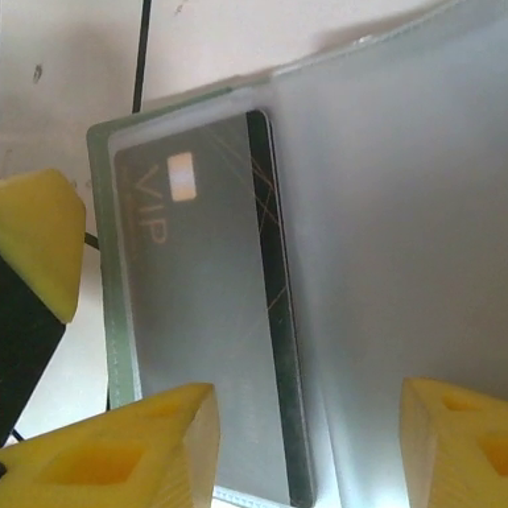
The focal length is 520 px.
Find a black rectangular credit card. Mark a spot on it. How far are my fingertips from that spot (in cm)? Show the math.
Where the fingertips would meet: at (307, 408), depth ~ 9.3 cm
Black rectangular credit card: at (198, 198), depth ~ 13.0 cm
Ahead = object depth - fingertip depth = 13.0 - 9.3 = 3.7 cm
Right of the fingertips ~ -2.6 cm
Down from the fingertips ~ -3.9 cm
Distance = sqrt(ahead**2 + right**2 + down**2) = sqrt(3.7**2 + (-2.6)**2 + (-3.9)**2) = 6.0 cm
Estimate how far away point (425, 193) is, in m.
0.10
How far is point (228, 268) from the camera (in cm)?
12.5
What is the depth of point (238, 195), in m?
0.12
